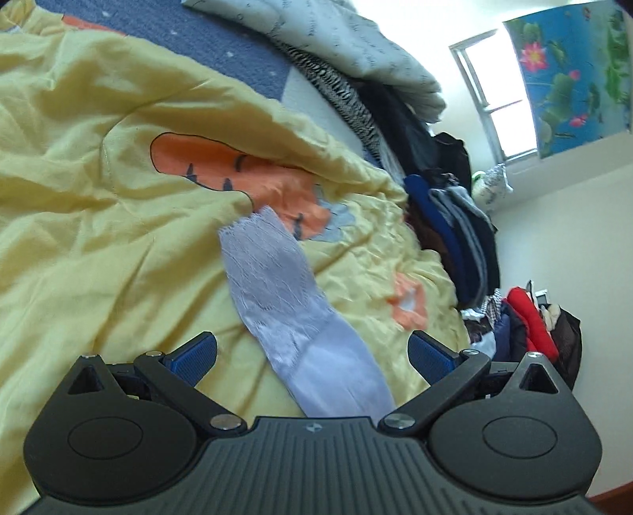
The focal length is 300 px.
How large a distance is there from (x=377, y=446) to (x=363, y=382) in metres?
0.19

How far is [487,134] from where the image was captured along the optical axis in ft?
5.60

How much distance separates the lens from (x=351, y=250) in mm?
301

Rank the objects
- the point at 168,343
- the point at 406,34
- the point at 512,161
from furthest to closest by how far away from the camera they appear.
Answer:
the point at 512,161 > the point at 406,34 > the point at 168,343

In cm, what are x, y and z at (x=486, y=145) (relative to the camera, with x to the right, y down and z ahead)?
(127.8, -88.3, 178.2)

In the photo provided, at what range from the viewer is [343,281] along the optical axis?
26.6 cm

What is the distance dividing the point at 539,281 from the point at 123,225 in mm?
2605

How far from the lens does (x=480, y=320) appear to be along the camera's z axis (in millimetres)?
735

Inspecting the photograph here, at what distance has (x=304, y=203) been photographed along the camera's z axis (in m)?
0.27

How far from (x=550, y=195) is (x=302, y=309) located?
9.742ft

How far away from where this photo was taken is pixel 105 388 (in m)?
0.06

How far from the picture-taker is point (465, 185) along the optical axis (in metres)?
0.74

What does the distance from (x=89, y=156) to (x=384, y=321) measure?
0.28 m

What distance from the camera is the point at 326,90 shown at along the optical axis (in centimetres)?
46.1

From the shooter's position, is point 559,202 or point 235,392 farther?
point 559,202

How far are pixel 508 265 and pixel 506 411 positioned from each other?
263.1 cm

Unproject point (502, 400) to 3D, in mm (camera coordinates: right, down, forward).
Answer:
(50, 36, 61)

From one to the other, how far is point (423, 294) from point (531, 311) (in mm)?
1525

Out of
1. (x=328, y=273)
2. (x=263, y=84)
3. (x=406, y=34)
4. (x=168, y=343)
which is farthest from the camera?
(x=406, y=34)

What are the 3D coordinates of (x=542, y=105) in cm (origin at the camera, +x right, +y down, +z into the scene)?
(158.6, -110.1, 135.2)

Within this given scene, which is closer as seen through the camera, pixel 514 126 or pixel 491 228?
pixel 491 228

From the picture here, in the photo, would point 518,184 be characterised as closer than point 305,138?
No

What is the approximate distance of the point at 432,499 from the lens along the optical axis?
0.122 ft
